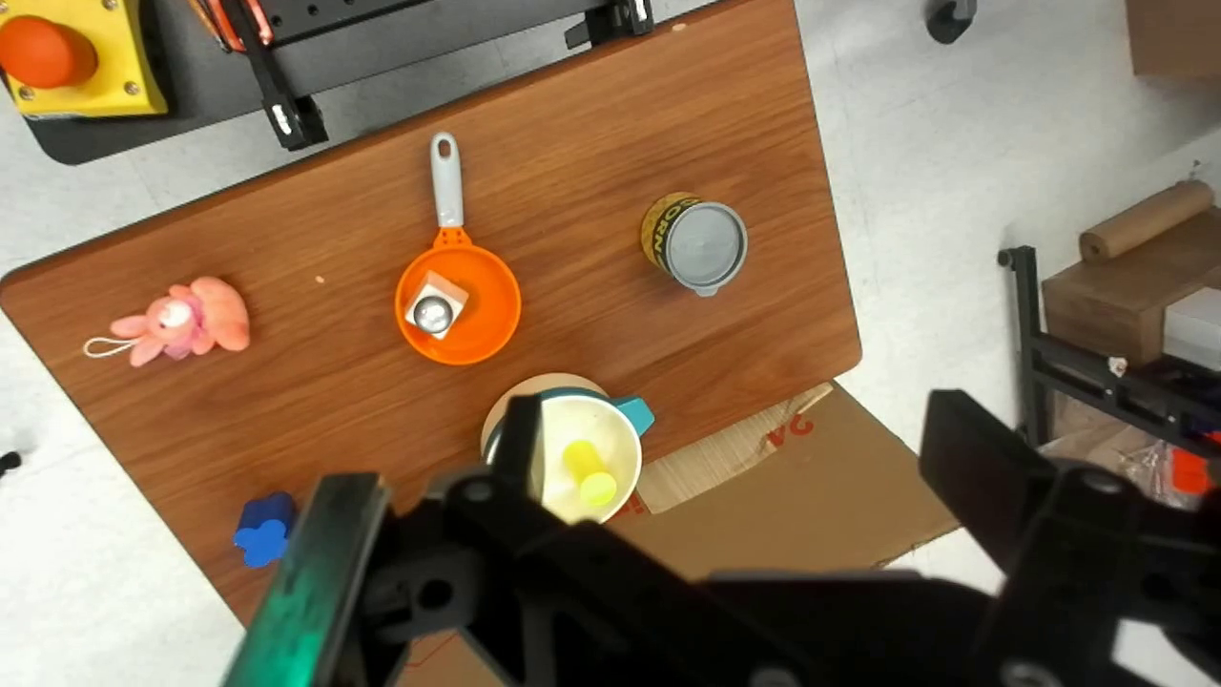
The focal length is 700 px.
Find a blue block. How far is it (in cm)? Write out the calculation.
Position in the image: (265, 529)
Edge pixels: (251, 566), (275, 492)
Size in the image = √((275 - 251)² + (566 - 492)²) = 78 px
Actual size ≈ 5.5 cm
Distance = focal length · actual size / size in the image = 700 · 5.5 / 78 = 49.4 cm
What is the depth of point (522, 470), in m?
0.125
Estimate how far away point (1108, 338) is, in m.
1.443
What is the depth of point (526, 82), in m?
0.486
